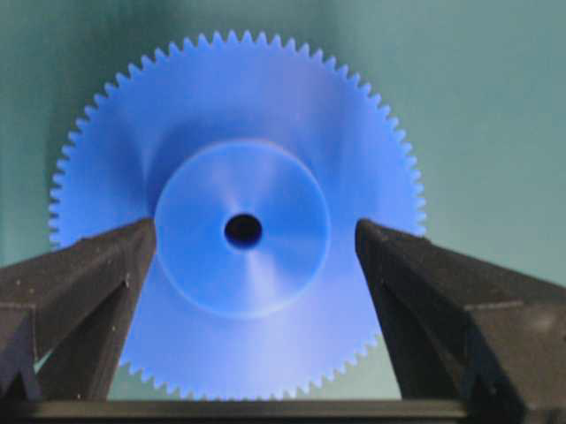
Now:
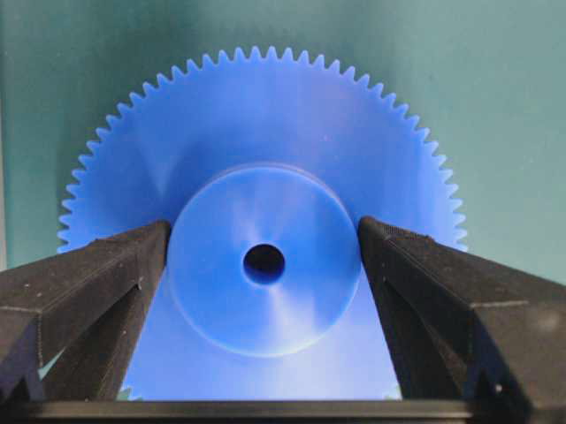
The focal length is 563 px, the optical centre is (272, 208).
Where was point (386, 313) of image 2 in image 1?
on the gripper
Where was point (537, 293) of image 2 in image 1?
on the gripper
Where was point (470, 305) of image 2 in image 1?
on the gripper
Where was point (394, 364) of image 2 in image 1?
on the gripper
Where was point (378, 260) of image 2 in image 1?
on the gripper
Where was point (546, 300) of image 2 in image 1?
on the gripper
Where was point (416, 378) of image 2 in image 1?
on the gripper
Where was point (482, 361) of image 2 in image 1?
on the gripper
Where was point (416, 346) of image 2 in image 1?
on the gripper
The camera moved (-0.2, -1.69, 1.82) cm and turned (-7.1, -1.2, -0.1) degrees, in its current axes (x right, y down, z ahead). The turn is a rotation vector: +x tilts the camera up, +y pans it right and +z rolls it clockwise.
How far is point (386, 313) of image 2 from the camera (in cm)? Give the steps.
In image 1: it moves with the camera, so can't triangulate
Depth by eye ≈ 14.0 cm
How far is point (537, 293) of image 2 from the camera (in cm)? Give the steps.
In image 1: it moves with the camera, so can't triangulate
Depth by eye ≈ 10.0 cm
